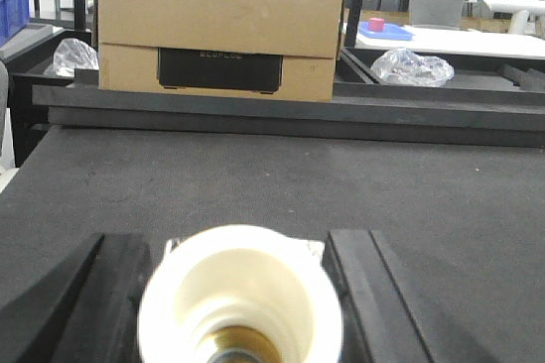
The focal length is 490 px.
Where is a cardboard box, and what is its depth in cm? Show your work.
Pixel: (190, 36)
Edges: (99, 30), (338, 45)
Size in pixels = √((338 - 99)² + (45 - 30)²) = 239 px
Real size ≈ 44.6 cm
Depth = focal length × real size / size in pixels = 490 × 44.6 / 239 = 91.4 cm
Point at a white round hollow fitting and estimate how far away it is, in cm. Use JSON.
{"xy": [240, 301], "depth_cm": 9.4}
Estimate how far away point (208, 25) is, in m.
0.903
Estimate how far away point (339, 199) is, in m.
0.764
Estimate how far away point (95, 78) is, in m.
1.064
